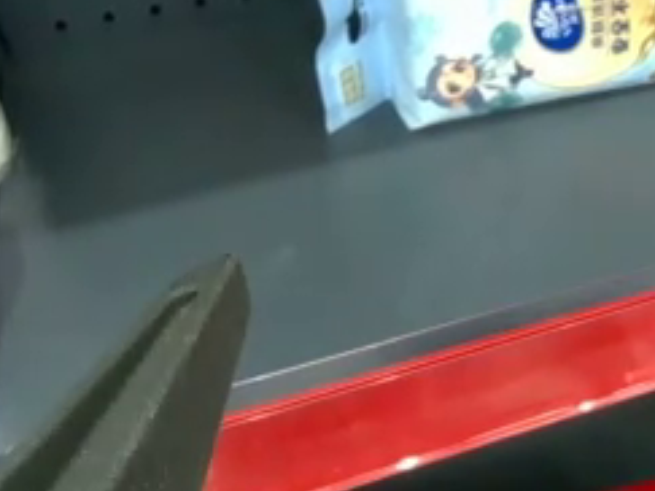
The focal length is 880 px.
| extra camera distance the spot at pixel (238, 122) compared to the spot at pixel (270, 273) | 0.100 m. |
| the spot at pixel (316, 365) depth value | 0.319 m. |
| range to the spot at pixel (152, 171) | 0.444 m. |
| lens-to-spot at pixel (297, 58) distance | 0.511 m. |
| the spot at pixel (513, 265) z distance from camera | 0.345 m. |
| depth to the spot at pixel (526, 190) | 0.384 m. |
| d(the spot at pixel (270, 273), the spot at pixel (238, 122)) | 0.125 m. |
